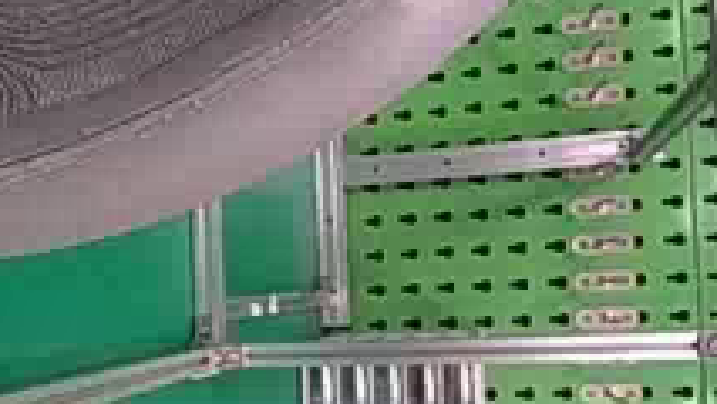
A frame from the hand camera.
**Question:** Let me know how far beyond the spot at pixel column 190, row 271 the spot at pixel column 624, row 193 sits along the viewing direction.
**Answer:** approx. 38.6cm

**Question:** So how far is the spot at pixel column 516, row 388 from the spot at pixel column 190, row 271?
**Answer:** approx. 56.4cm

**Question:** Give me the depth of the spot at pixel column 321, row 260.
**Answer:** approx. 103.8cm

**Question:** distance camera the spot at pixel column 597, row 116
**Answer:** approx. 102.2cm

**Question:** At what distance from the camera does the spot at pixel column 472, row 284 appear?
**Answer:** approx. 102.8cm

